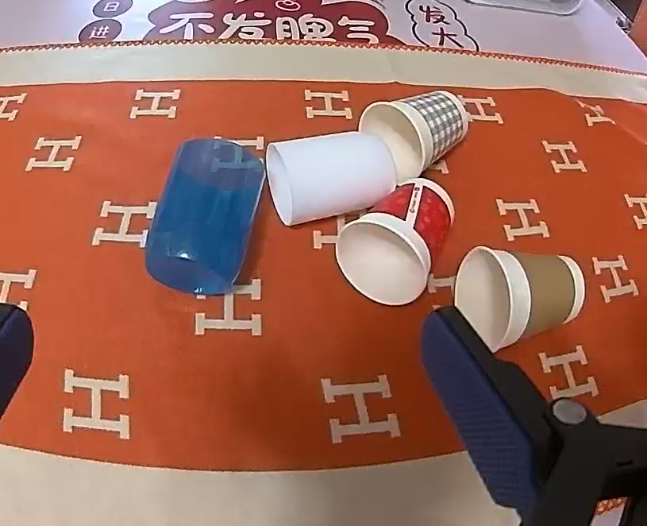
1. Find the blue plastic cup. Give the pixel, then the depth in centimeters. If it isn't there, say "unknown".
<206, 218>, 33 cm
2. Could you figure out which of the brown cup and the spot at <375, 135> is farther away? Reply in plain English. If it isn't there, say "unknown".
It's the spot at <375, 135>.
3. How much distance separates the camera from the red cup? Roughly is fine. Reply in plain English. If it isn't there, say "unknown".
Roughly 33 cm.
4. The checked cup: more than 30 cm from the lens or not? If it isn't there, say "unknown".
Yes.
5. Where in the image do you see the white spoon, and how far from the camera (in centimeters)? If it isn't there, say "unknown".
unknown
